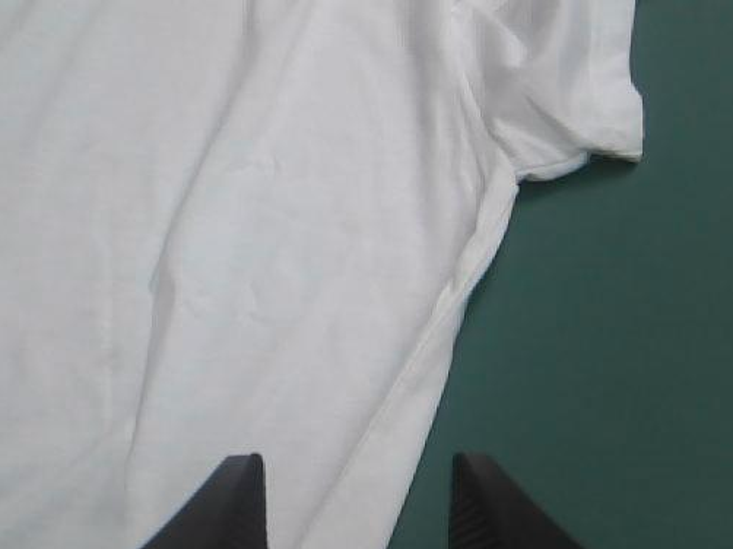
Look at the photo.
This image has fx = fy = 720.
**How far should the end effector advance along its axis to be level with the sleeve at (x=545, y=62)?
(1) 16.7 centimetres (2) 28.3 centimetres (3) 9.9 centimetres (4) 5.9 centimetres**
2

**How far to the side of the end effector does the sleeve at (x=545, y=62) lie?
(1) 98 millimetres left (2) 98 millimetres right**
2

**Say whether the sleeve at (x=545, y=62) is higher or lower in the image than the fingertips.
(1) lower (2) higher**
2

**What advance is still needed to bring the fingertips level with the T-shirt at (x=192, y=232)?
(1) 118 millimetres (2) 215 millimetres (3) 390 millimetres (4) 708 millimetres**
2

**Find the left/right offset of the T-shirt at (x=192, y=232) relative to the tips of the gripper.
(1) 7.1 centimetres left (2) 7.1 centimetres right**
1

